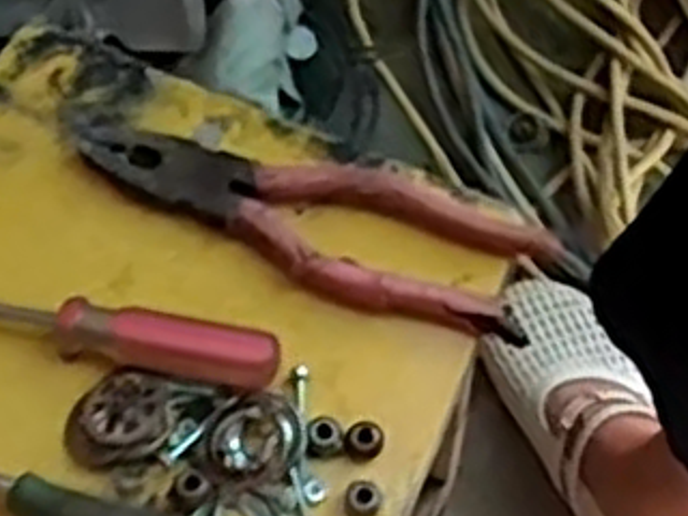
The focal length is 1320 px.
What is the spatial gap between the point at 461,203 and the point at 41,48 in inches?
7.68

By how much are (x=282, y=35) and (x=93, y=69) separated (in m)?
0.454

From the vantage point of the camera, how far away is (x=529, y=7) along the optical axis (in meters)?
1.078

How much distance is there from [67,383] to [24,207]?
0.081 meters

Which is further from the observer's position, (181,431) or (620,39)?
(620,39)

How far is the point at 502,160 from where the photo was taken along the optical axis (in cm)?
102.9

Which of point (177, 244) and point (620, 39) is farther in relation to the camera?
point (620, 39)

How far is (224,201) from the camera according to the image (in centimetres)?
53.6

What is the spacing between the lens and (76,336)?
0.513 meters

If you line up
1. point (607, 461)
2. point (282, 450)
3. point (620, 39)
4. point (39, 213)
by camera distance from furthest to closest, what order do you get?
point (620, 39)
point (607, 461)
point (39, 213)
point (282, 450)

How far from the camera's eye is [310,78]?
1.060 m

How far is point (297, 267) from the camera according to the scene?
527 mm

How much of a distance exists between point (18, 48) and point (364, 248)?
0.174m

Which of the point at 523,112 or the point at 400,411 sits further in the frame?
the point at 523,112

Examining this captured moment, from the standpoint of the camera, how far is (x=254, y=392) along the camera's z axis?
0.505 metres

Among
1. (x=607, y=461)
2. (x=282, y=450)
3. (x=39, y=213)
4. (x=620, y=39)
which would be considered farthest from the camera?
(x=620, y=39)

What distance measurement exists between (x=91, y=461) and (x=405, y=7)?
683 mm

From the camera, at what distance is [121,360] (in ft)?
1.685

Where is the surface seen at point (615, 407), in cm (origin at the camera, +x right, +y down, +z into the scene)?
(18.1, 9.9, 87.0)

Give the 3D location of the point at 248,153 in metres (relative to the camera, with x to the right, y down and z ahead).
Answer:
(-0.040, -0.043, 0.553)

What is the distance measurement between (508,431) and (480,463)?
3.1 cm

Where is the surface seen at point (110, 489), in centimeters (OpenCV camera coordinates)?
(-8.6, 8.6, 49.9)

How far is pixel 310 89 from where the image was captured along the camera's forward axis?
3.480ft
